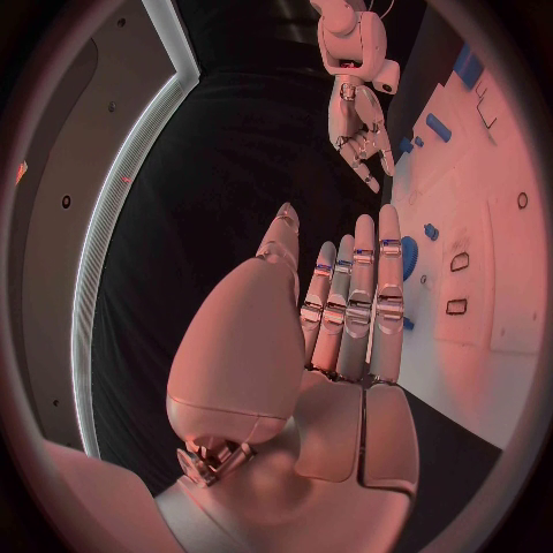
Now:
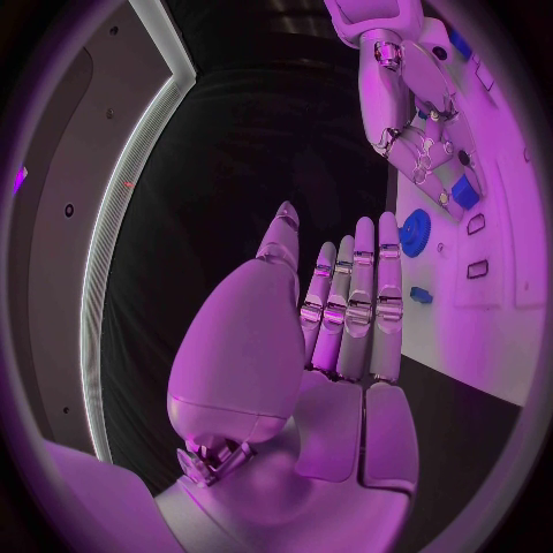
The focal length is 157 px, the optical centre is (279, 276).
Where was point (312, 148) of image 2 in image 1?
[310, 157]
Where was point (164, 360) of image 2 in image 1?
[155, 358]
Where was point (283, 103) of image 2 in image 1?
[284, 110]
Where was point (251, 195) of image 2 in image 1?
[248, 200]
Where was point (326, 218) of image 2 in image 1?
[321, 228]
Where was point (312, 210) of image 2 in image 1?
[307, 219]
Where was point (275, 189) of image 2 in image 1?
[272, 196]
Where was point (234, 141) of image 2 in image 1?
[233, 145]
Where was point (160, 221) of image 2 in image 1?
[156, 220]
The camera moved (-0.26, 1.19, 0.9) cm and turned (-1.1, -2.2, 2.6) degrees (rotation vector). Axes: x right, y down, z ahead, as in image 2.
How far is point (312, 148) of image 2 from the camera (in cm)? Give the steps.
Same point in image 1: (310, 157)
Lens distortion: too large to triangulate
Estimated depth ≈ 65.6 cm
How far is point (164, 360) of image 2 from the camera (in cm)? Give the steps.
Same point in image 1: (155, 358)
Lens distortion: too large to triangulate
Estimated depth ≈ 73.3 cm
